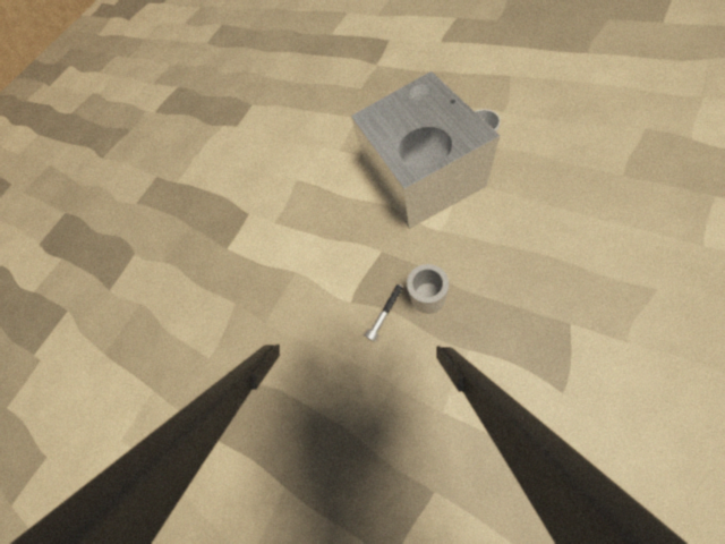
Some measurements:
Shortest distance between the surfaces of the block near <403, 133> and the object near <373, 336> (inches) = 2.5
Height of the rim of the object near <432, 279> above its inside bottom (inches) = 1.3
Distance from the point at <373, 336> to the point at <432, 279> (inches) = 2.8
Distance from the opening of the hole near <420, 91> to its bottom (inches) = 0.4
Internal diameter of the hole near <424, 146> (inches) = 1.8
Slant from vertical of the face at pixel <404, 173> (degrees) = 90
